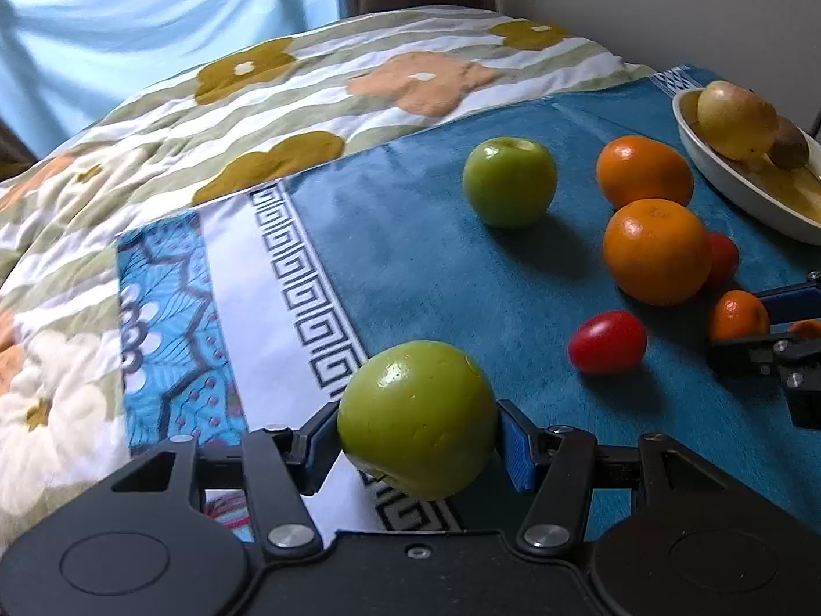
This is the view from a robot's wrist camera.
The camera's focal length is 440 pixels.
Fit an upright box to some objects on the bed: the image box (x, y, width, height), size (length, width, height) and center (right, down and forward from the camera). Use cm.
1. red tomato: [568, 311, 79, 64]; [3.4, 2.3, 2.5]; [8.4, 2.0, 17.5] cm

